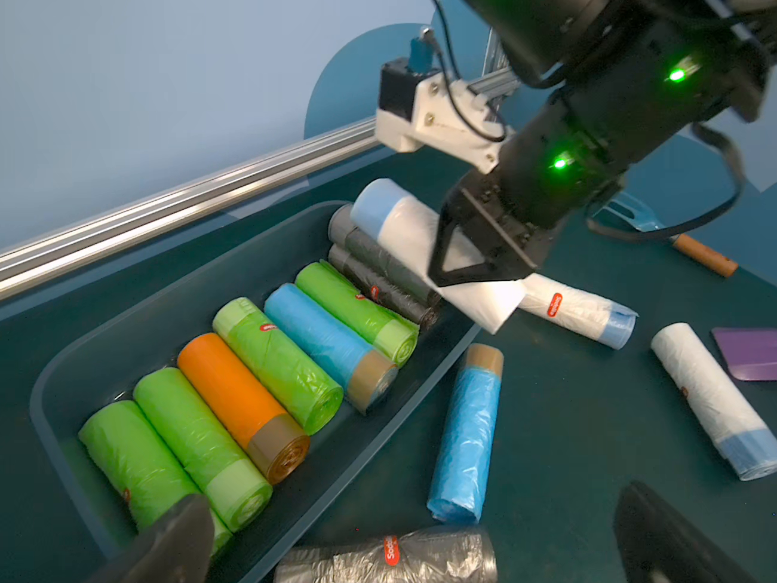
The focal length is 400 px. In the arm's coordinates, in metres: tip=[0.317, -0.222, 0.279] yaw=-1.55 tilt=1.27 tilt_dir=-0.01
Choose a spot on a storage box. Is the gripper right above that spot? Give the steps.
Storage box: pixel (214, 266)
Where the gripper would land: below the image
Error right in the image ≈ -0.178 m
Error up in the image ≈ 0.256 m
Image right, in the arm's axes = (cos(yaw), sin(yaw)) = (cos(-1.55), sin(-1.55)) = (0.021, -1.000)
Image up, in the arm's axes = (-sin(yaw), cos(yaw)) = (1.000, 0.021)
Move = error right × image right + error up × image up = -0.178 × (0.021, -1.000) + 0.256 × (1.000, 0.021) = (0.252, 0.183) m
New position = tip + move = (0.317, -0.222) + (0.252, 0.183) = (0.569, -0.039) m
Distance to move = √(0.252² + 0.183²) = 0.311 m
Lined up (within 0.02 m)? 0.311 ≥ 0.02, so no
